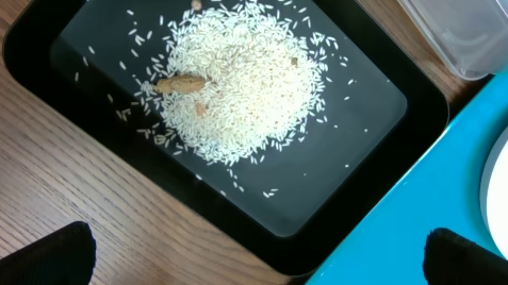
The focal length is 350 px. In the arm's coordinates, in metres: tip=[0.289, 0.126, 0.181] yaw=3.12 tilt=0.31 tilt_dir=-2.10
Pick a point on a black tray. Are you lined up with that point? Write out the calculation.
Black tray: at (292, 225)
Where the gripper would land: (223, 118)
Error right in the image ≈ 0.060 m
Error up in the image ≈ -0.098 m
Image right, in the arm's axes = (cos(yaw), sin(yaw)) = (cos(3.12), sin(3.12)) = (-1.000, 0.022)
Image up, in the arm's axes = (-sin(yaw), cos(yaw)) = (-0.022, -1.000)
Move = error right × image right + error up × image up = 0.060 × (-1.000, 0.022) + (-0.098) × (-0.022, -1.000) = (-0.058, 0.099) m
Target = tip + move = (0.289, 0.126) + (-0.058, 0.099) = (0.231, 0.225) m
Length of the move = √((-0.058)² + 0.099²) = 0.115 m
Lined up (within 0.02 m)? 0.115 ≥ 0.02, so no
